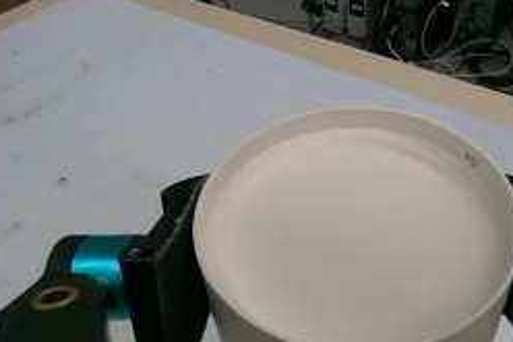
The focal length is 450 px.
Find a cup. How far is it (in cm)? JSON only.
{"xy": [358, 226], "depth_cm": 8.5}
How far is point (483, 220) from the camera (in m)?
0.085
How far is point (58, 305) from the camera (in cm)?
6.6
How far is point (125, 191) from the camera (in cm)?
34.9
